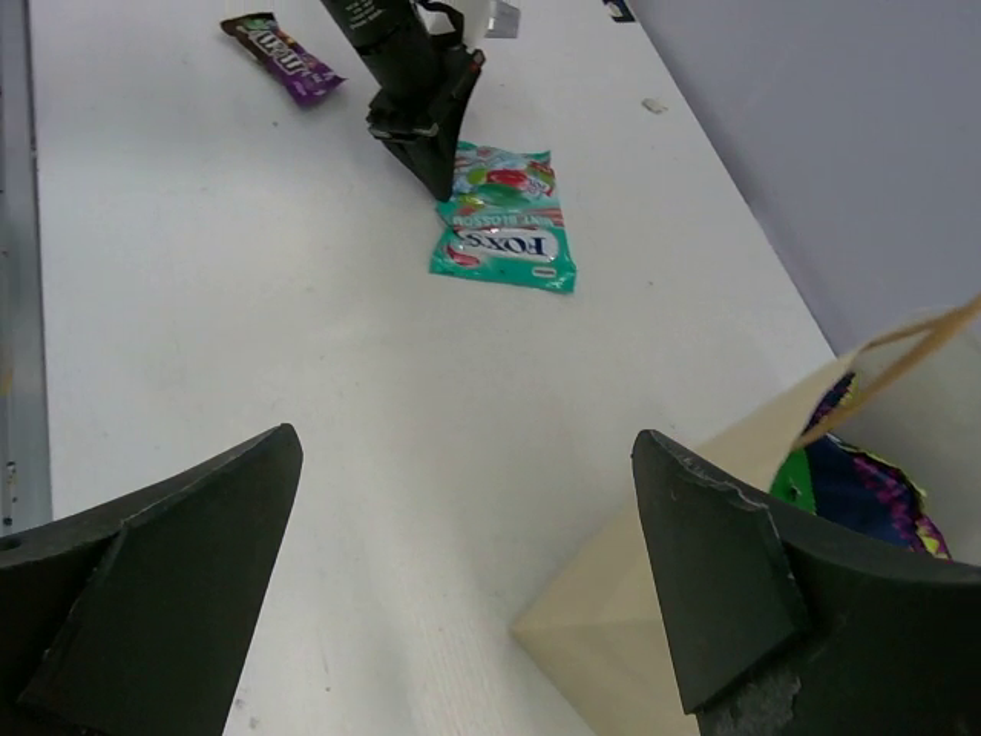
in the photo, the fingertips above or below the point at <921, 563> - above
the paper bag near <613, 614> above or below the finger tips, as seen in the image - below
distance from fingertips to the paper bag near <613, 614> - 17.9 cm
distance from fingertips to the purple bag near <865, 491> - 26.9 cm
